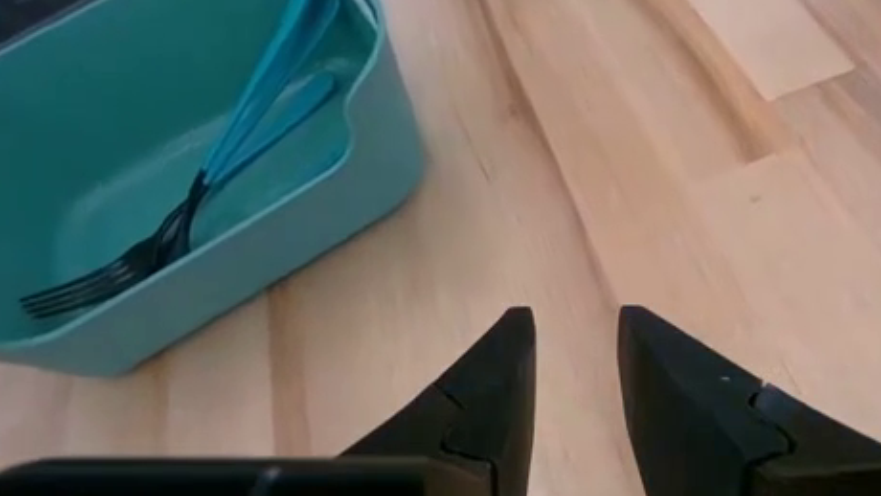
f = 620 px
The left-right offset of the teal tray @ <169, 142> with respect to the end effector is 0.199m to the left.
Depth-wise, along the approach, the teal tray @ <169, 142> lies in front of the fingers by 0.223m.
